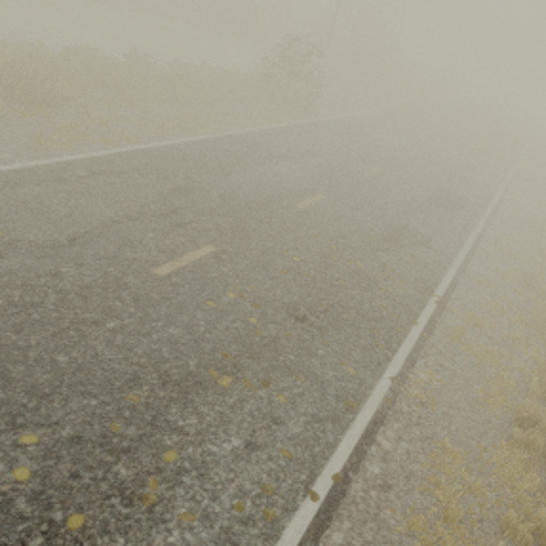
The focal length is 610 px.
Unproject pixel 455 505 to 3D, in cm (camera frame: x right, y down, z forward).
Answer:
(211, 271, 664)

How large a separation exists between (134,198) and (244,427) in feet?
19.3

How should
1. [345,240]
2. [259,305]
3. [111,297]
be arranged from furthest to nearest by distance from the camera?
[345,240] > [259,305] > [111,297]

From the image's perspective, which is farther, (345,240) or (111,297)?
(345,240)

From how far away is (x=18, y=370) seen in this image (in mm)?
6795

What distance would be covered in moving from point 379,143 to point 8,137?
13.2 meters

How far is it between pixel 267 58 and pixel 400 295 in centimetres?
1515

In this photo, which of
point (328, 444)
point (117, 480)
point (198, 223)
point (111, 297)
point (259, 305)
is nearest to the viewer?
point (117, 480)

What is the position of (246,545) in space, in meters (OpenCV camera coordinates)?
(-0.22, 2.48, 5.54)

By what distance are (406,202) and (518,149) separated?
22.4m

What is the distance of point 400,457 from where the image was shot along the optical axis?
7.39 meters

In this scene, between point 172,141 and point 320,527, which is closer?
point 320,527

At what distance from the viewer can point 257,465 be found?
21.2 feet

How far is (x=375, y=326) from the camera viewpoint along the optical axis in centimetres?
994

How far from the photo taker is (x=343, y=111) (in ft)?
89.1

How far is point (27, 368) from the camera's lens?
6853 mm

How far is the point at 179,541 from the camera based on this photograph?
213 inches

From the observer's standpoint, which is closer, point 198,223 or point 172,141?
point 198,223

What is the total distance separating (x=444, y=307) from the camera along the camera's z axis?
11770 millimetres

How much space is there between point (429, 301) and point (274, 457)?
595 centimetres

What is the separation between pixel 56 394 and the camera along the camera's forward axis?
6.61 meters

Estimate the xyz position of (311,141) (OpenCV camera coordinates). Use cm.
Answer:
(132, -406, 1958)

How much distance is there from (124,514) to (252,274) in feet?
17.0
